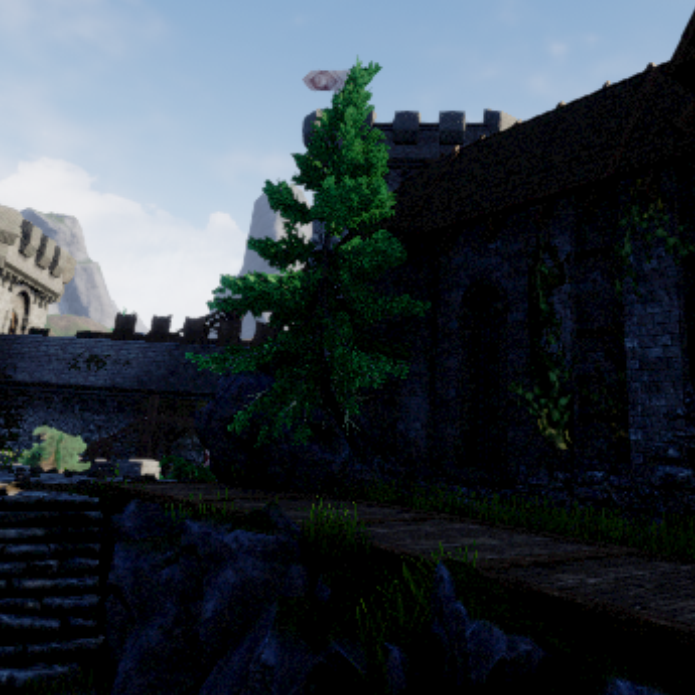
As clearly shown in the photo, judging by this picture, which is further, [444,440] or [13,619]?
[444,440]

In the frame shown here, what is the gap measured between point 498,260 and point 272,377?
5.52m

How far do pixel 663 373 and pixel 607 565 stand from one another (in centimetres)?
456

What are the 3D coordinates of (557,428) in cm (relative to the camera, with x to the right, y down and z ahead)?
(378, 138, 1170)

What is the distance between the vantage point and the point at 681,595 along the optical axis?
18.1ft

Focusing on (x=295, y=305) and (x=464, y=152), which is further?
(x=464, y=152)

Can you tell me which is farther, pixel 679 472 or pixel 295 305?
pixel 295 305

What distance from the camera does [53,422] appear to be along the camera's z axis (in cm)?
3712

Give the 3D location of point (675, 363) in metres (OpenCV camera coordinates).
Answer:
(5.22, 0.22, 10.07)

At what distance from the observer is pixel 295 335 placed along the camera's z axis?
13830 mm

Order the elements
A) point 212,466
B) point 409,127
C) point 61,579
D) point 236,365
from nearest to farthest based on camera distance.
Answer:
1. point 61,579
2. point 236,365
3. point 212,466
4. point 409,127

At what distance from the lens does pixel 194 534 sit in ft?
23.2

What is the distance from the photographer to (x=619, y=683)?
3.80 meters

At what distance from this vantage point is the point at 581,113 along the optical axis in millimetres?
13611

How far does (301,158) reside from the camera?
1441cm

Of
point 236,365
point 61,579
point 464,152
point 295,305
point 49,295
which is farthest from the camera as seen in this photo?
point 49,295

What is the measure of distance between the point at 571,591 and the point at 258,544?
9.26ft

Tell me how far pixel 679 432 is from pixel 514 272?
468 cm

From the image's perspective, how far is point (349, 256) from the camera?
45.6 feet

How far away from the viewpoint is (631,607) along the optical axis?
198 inches

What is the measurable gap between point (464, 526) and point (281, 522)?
3059mm

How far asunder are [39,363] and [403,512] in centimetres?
3194

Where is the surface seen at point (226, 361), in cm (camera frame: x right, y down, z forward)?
(-232, 18, 1293)
